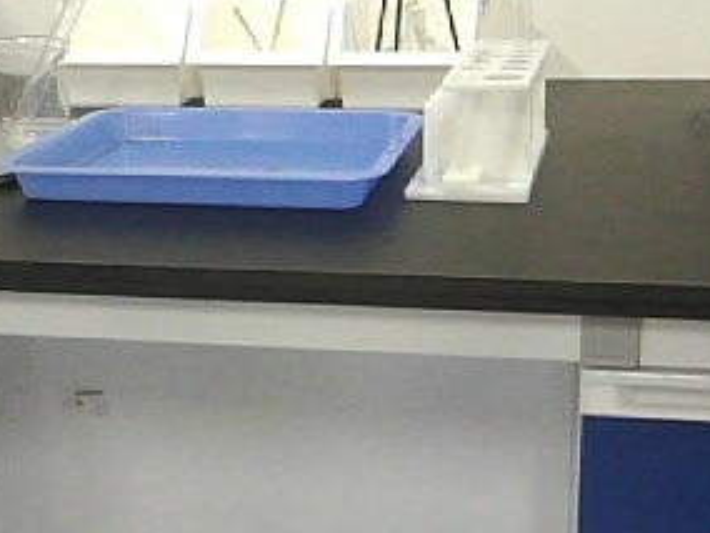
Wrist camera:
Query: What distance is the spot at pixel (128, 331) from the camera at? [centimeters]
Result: Depth: 87.7cm.
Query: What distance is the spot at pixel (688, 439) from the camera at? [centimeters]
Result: Depth: 84.1cm.
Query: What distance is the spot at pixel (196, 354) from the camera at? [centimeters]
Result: Depth: 129.3cm.
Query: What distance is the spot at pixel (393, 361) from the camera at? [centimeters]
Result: Depth: 126.1cm.
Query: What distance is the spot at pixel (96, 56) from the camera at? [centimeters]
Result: Depth: 136.4cm.
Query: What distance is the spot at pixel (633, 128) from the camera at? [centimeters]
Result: Depth: 122.2cm.
